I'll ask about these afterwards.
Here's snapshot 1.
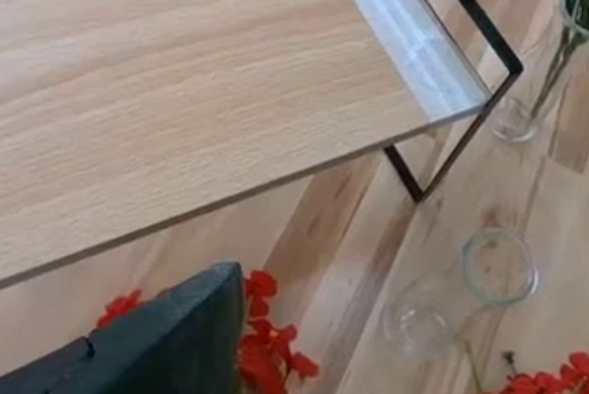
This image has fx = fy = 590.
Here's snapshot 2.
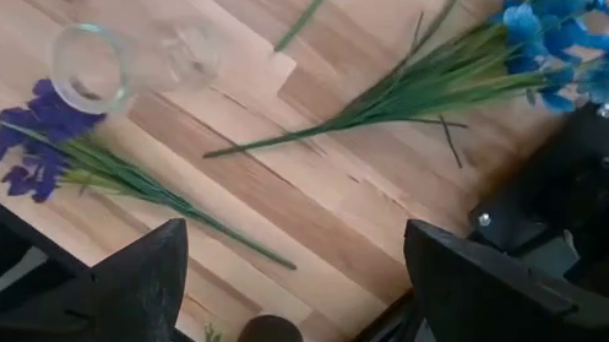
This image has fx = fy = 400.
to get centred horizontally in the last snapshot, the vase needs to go right.
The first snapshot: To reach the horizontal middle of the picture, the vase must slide left.
